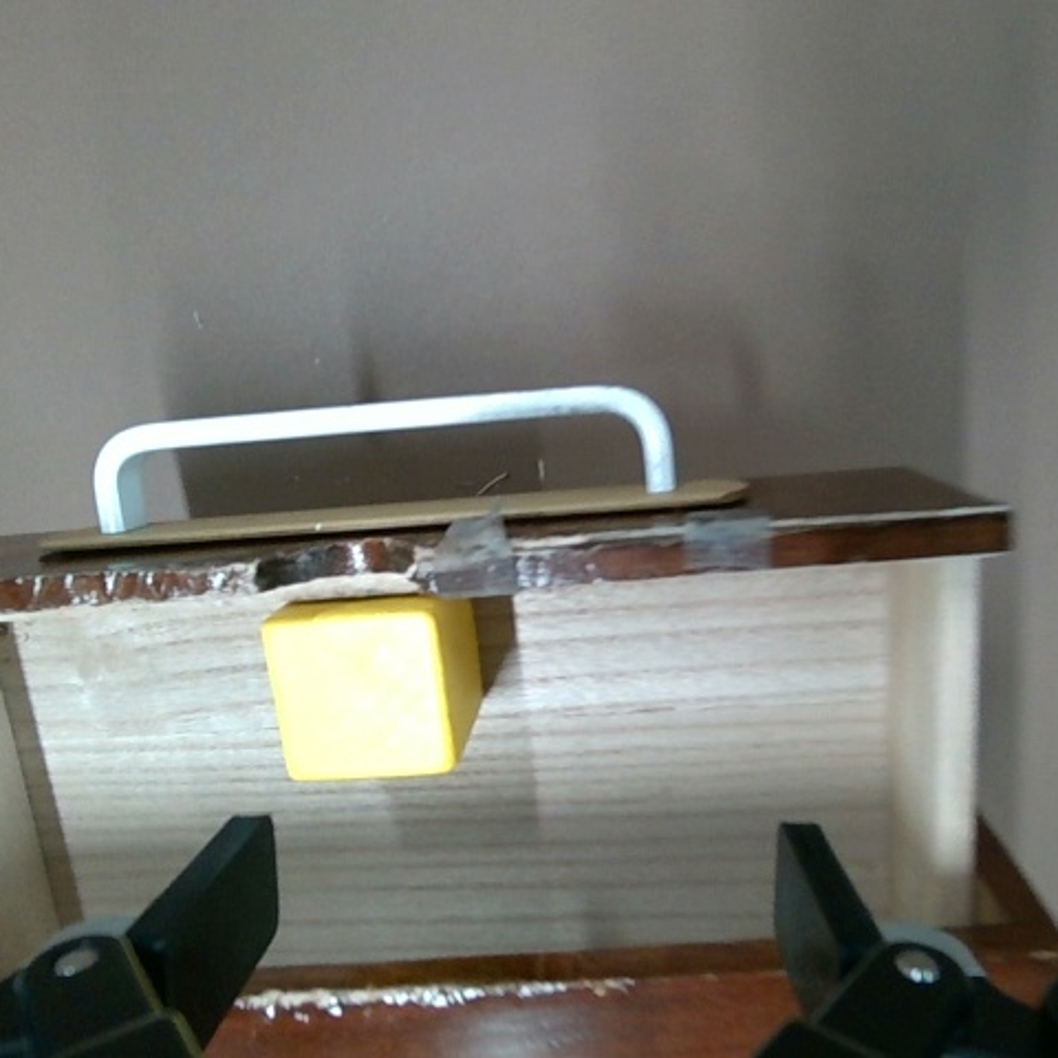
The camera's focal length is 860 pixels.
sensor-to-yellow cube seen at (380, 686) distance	9 inches.
